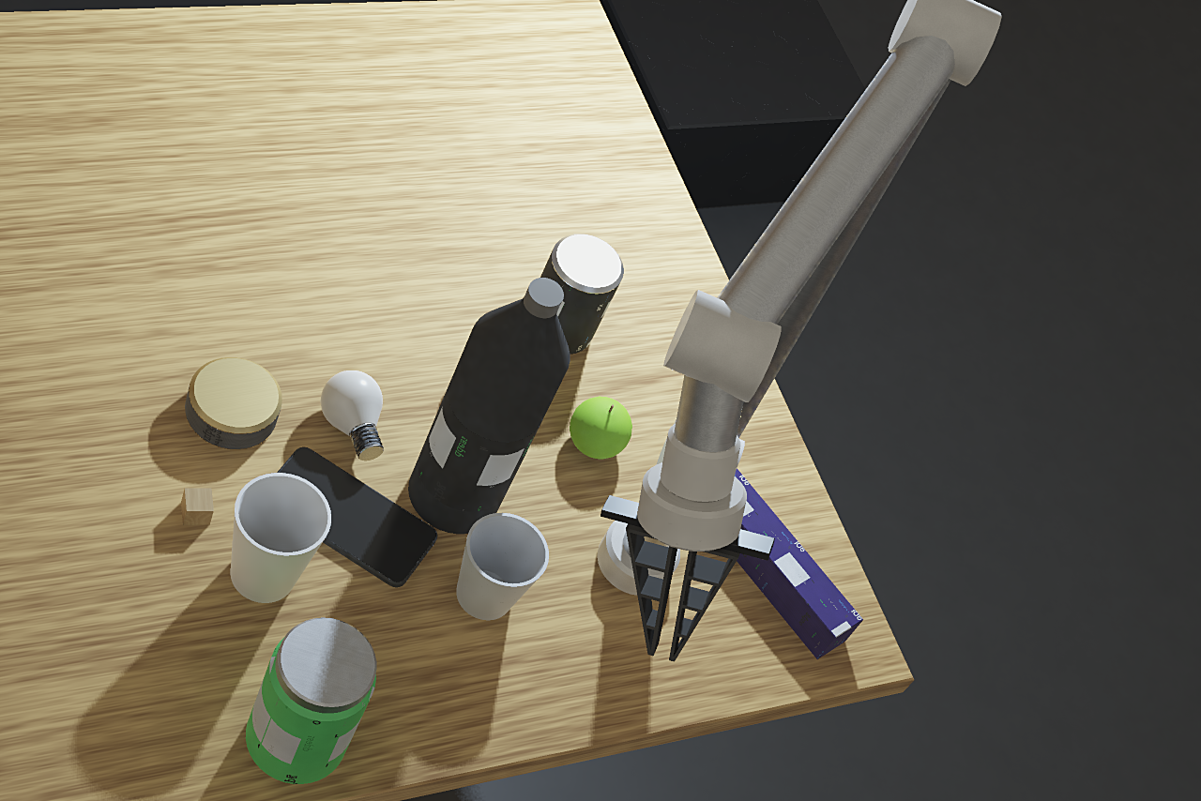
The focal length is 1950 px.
Compare the depth of the can @ (584,284) and the jar @ (311,701). Which is farther? can
I'm wondering how far the jar @ (311,701) is from the can @ (584,284). In m, please. Digits only. 0.55
Give me the width of the bottle @ (491,410), please. In m, please. Digits only. 0.09
Where along the depth axis is the bottle @ (491,410), counting from the camera? In m, please. Digits only. 1.66
